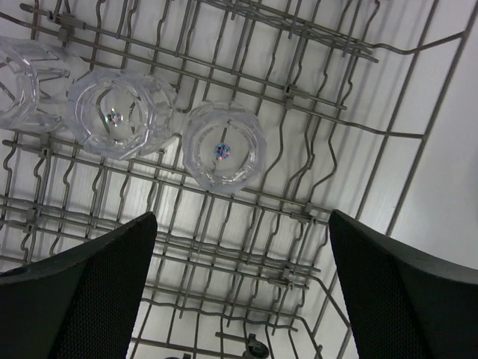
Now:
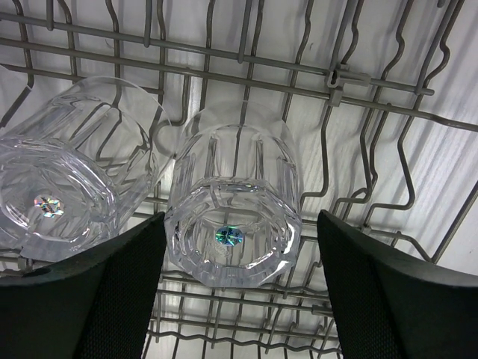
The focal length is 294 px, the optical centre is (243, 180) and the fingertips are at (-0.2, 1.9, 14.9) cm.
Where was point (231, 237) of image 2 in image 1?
[223, 152]
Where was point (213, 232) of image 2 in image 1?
[213, 146]
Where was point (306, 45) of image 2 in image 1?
[272, 71]
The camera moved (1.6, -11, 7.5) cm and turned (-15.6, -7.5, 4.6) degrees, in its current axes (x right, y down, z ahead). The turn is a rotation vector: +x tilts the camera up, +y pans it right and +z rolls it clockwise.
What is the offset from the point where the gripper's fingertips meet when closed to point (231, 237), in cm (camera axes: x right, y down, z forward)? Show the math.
Same point in image 1: (223, 152)
Lens distortion: small
Corrected for the turn = (223, 152) rotated by (15.6, 7.5, -4.6) degrees = (256, 67)
Parallax in y = 67 − 237 = -170 px
Pixels from centre = 67 − 180 = -113 px
Depth = (focal length × move down − pixels from centre × move ahead) ÷ parallax = (294 × (-11) − (-113) × 7.5) ÷ (-170) = (-3234 − (-847.5)) ÷ (-170) = -2386.5 ÷ (-170) = 14.0 cm
Right of the camera = (x − centre x) × depth ÷ focal length = (231 − 243) × 14.0 ÷ 294 = -0.6 cm
Down from the camera = (y − centre y) × depth ÷ focal length = (237 − 180) × 14.0 ÷ 294 = 2.7 cm
Offset = (right, down, depth) − fingertips = (-0.6, 2.7, 14.0) − (-0.2, 1.9, 14.9) = (-0.4, 0.8, -0.9) cm
If I closed now, would that point be between the fingertips? yes
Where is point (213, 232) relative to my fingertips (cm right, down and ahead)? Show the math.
Same point in image 1: (213, 146)
Lens distortion: small
Corrected for the turn = (213, 146) rotated by (15.6, 7.5, -4.6) degrees = (245, 62)
Parallax in y = 62 − 232 = -170 px
Pixels from centre = 62 − 180 = -118 px
Depth = (focal length × move down − pixels from centre × move ahead) ÷ parallax = (294 × (-11) − (-118) × 7.5) ÷ (-170) = (-3234 − (-885)) ÷ (-170) = -2349 ÷ (-170) = 13.8 cm
Right of the camera = (x − centre x) × depth ÷ focal length = (213 − 243) × 13.8 ÷ 294 = -1.4 cm
Down from the camera = (y − centre y) × depth ÷ focal length = (232 − 180) × 13.8 ÷ 294 = 2.4 cm
Offset = (right, down, depth) − fingertips = (-1.4, 2.4, 13.8) − (-0.2, 1.9, 14.9) = (-1.2, 0.5, -1.1) cm
If I closed now, would that point be between the fingertips? yes
